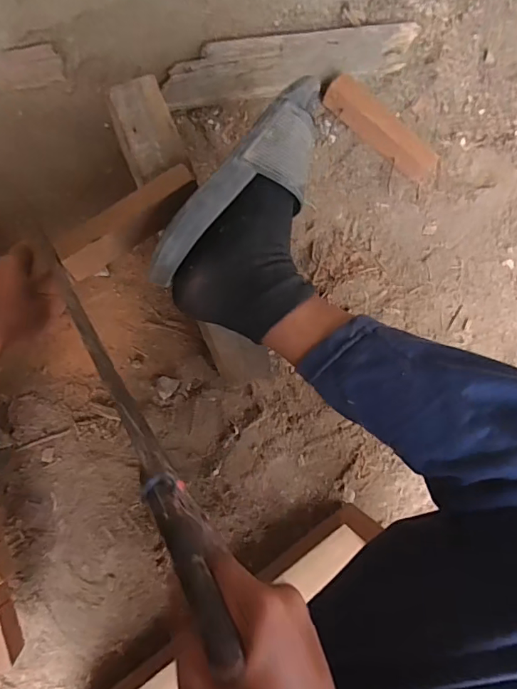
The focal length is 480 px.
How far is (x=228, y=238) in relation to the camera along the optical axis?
45.3 centimetres

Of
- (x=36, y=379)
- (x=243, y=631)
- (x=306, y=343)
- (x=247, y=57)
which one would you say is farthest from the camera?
(x=247, y=57)

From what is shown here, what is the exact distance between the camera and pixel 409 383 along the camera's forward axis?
0.396 m

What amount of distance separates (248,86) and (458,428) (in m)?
0.521

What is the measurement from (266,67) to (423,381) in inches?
19.23

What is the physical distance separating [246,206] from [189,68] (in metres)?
0.295

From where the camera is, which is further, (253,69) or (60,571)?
(253,69)

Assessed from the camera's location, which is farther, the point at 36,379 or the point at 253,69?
the point at 253,69

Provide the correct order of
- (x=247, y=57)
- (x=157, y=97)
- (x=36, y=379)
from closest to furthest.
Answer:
(x=157, y=97) → (x=36, y=379) → (x=247, y=57)

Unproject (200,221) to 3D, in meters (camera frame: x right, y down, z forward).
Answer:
(-0.051, -0.109, 0.422)

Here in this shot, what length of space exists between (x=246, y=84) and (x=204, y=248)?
12.59 inches

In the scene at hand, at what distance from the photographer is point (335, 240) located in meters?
0.652

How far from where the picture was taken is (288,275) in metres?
0.457

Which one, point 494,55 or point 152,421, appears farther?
point 494,55

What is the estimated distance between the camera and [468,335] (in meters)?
0.668

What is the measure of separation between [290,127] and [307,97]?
4.5 centimetres

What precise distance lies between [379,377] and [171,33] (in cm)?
56.6

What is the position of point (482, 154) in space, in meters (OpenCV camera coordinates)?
(0.325, -0.275, 0.693)

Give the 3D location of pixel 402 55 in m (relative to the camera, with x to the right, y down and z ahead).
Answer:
(0.202, -0.404, 0.667)

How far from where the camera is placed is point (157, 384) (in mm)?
607

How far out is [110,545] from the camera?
57.3 cm

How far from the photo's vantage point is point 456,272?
26.82 inches

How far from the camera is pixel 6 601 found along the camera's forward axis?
0.489 metres
